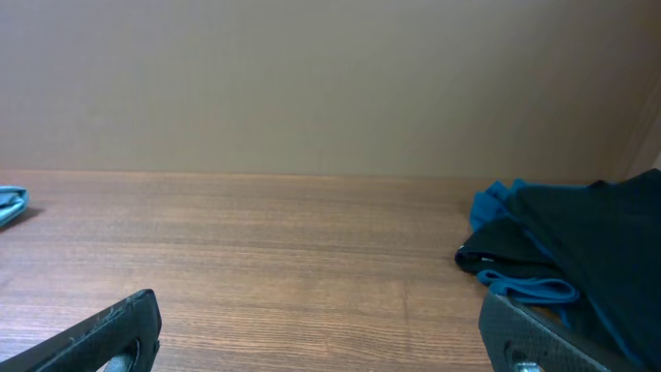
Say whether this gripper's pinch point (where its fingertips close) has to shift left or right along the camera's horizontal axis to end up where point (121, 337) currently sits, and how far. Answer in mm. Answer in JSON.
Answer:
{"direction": "left", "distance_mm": 47}

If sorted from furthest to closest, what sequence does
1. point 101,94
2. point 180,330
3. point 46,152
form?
point 46,152 → point 101,94 → point 180,330

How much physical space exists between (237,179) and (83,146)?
30.7cm

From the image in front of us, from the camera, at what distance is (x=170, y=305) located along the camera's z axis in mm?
340

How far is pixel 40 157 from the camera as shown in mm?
650

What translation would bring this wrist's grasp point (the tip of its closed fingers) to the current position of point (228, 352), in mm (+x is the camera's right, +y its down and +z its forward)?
(-86, 112, 196)

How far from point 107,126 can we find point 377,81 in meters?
0.49

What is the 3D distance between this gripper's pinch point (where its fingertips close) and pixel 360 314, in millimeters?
256

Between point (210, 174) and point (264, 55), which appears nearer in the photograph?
point (264, 55)

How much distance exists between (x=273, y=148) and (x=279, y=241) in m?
0.23

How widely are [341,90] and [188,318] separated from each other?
1.325 ft

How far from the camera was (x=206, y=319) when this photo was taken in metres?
0.32

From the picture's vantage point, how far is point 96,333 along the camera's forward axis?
6.8 cm

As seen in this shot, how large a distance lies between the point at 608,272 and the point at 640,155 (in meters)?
0.40

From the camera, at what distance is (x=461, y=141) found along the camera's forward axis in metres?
0.59

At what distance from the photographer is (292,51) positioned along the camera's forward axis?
53.5 cm

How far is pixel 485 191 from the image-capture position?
52.0cm

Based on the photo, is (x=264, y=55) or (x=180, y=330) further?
(x=264, y=55)

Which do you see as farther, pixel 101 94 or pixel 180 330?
pixel 101 94

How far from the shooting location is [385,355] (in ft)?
0.95

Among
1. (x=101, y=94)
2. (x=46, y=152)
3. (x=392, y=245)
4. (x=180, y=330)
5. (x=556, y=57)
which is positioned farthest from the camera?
(x=46, y=152)

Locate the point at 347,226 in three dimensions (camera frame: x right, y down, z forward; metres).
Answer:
(0.028, 0.059, 0.476)

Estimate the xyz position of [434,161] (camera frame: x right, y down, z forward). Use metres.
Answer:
(0.193, -0.042, 0.606)

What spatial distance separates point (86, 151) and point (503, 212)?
2.422 feet

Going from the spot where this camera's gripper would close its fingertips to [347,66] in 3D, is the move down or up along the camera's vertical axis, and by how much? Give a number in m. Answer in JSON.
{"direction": "up", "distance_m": 0.226}

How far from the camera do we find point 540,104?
554 millimetres

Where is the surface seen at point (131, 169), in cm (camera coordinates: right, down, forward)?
(-38.3, -2.9, 65.1)
